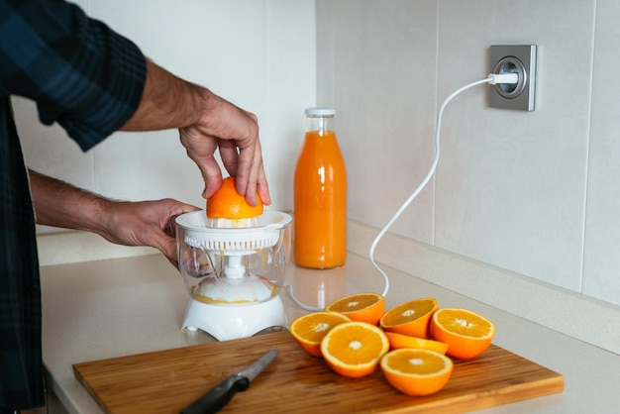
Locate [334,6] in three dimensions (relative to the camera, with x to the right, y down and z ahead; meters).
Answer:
(0.05, -0.43, 1.78)

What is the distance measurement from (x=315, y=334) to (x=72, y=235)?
0.82 m

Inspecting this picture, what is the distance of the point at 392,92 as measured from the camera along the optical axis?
5.20 feet

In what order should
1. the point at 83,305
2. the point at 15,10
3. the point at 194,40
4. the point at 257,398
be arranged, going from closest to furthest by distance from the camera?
the point at 15,10 → the point at 257,398 → the point at 83,305 → the point at 194,40

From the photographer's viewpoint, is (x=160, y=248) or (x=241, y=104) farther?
(x=241, y=104)

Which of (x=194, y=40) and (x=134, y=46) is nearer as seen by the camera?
(x=134, y=46)

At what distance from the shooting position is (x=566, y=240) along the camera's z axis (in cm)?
120

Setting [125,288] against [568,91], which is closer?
[568,91]

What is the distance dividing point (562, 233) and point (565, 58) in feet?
0.83

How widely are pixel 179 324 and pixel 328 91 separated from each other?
75cm

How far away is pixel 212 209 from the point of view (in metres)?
1.18

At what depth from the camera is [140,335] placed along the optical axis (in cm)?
123

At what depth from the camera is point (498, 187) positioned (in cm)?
132

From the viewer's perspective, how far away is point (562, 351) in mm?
1132

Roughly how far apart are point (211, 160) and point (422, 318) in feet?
1.24

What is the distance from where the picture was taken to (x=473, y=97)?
1.36m

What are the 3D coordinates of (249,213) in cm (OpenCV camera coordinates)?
(-9, 1, 117)

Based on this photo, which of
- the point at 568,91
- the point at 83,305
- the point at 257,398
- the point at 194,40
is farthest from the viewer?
the point at 194,40

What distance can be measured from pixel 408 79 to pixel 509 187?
0.34 m

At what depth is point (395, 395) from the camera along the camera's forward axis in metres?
0.93

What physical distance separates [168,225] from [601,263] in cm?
66

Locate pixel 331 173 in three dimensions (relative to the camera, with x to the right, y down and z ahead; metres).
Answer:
(0.04, -0.06, 1.57)

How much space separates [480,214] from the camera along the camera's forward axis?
1.37m
